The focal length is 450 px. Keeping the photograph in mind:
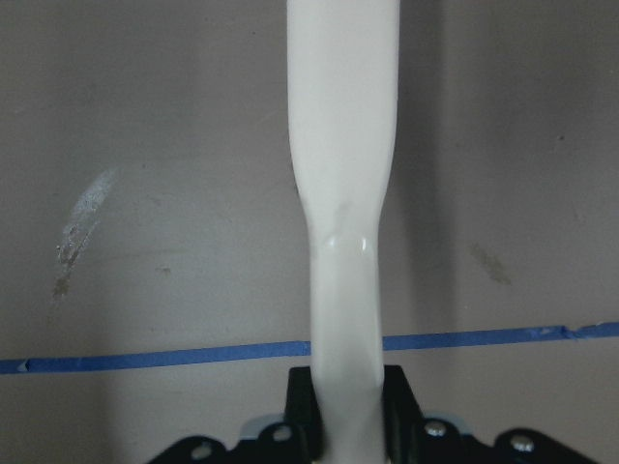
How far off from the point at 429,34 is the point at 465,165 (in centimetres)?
7.7

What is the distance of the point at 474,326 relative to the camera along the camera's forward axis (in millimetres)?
267

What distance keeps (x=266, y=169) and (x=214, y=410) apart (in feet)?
0.48

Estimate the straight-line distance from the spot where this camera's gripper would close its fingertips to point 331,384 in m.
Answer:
0.02

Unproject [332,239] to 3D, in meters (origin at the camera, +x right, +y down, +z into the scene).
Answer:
(0.007, 0.002, 0.154)

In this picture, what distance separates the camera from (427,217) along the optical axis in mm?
261

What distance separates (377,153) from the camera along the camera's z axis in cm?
15.6

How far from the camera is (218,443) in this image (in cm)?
11.1

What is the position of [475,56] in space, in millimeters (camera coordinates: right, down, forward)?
(93, -99, 254)

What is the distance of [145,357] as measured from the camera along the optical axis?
0.27 meters

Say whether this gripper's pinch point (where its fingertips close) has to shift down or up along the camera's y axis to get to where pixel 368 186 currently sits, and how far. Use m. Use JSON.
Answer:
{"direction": "up", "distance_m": 0.074}

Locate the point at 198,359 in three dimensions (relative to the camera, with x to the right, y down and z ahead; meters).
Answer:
(-0.067, 0.076, 0.269)

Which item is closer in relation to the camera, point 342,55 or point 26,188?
point 342,55

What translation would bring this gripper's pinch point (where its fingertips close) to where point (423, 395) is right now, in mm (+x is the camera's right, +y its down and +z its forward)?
(55, 41, 110)

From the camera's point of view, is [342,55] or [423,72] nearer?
[342,55]

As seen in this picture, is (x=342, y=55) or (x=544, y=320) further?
(x=544, y=320)

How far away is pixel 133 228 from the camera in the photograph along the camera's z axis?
263mm

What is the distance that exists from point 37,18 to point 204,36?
0.10m

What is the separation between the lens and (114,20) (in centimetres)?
25.3

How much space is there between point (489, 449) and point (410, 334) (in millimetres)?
157

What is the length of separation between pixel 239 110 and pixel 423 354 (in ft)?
0.59

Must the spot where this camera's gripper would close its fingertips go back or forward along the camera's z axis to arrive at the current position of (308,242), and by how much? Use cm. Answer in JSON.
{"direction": "forward", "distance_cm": 10.3}

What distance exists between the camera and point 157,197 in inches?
10.28

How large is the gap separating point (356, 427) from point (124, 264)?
0.585 feet

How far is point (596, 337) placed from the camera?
26.7 cm
